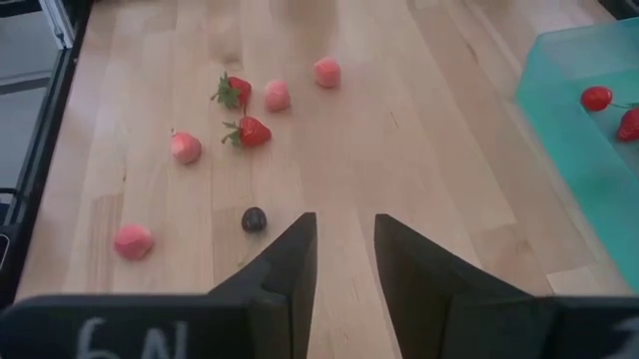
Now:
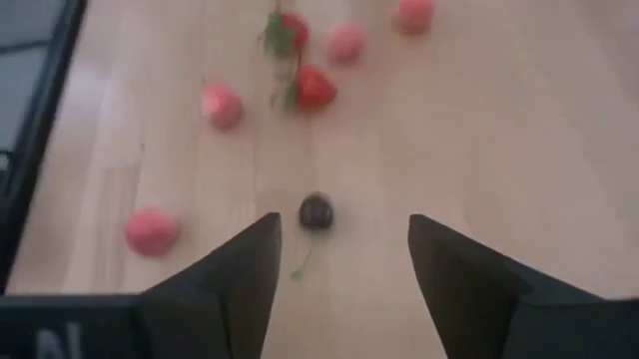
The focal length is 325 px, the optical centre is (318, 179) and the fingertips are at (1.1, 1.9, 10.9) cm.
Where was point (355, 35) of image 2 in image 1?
[285, 91]
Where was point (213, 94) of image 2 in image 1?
[179, 138]
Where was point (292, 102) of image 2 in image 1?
[238, 143]
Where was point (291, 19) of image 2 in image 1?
[237, 82]
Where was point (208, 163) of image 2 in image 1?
[175, 190]
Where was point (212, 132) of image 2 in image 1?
[178, 167]
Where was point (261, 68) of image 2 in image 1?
[214, 118]
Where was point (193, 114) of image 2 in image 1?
[163, 154]
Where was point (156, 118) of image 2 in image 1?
[134, 157]
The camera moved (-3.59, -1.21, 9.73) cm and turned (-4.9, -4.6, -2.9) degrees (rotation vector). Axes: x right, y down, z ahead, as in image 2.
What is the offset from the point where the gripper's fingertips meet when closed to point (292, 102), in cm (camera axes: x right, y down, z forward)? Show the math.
Match in image 1: (238, 143)
Lens distortion: small
Corrected for the turn = (238, 143) rotated by (4.9, 4.6, 2.9) degrees = (267, 112)
Shift in x = 267 - 292 = -25 px
Pixels from centre = 267 - 318 = -51 px
Depth = (focal length * move right - pixels from centre * move ahead) / shift = (325 * (-3.59) - (-51) * 9.73) / (-25) = (-1166.75 - (-496.23)) / (-25) = -670.52 / (-25) = 26.8 cm
Right of the camera = (x - centre x) * depth / focal length = (292 - 318) * 26.8 / 325 = -2.1 cm
Down from the camera = (y - centre y) * depth / focal length = (102 - 179) * 26.8 / 325 = -6.3 cm
From the fingertips = (right, down, depth) - fingertips = (-2.1, -6.3, 26.8) - (1.1, 1.9, 10.9) = (-3.2, -8.2, 15.9) cm
Between the fingers? no
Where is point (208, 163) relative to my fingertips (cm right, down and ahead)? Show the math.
Match in image 1: (175, 190)
Lens distortion: small
Corrected for the turn = (175, 190) rotated by (4.9, 4.6, 2.9) degrees = (205, 156)
Shift in y = 156 - 163 = -7 px, too small to triangulate
Depth by eye ≈ 25.7 cm
Right of the camera = (x - centre x) * depth / focal length = (208 - 318) * 25.7 / 325 = -8.7 cm
Down from the camera = (y - centre y) * depth / focal length = (163 - 179) * 25.7 / 325 = -1.3 cm
From the fingertips = (right, down, depth) - fingertips = (-8.7, -1.3, 25.7) - (1.1, 1.9, 10.9) = (-9.8, -3.2, 14.8) cm
Between the fingers? no
